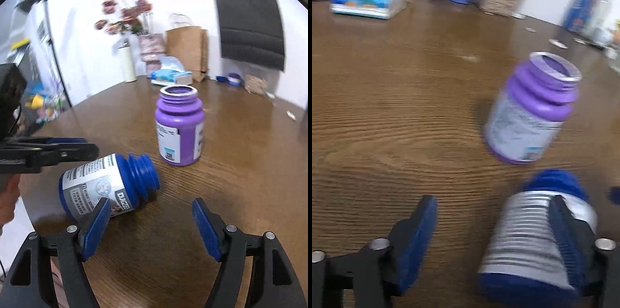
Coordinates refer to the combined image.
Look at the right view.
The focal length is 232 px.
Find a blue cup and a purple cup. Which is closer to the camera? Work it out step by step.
Blue cup: at (537, 238), depth ≈ 12.7 cm
Purple cup: at (530, 111), depth ≈ 18.9 cm
Comparison: 12.7 < 18.9
Answer: blue cup
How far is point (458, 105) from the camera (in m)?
0.280
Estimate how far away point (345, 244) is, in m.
0.137
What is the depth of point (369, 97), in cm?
23.8
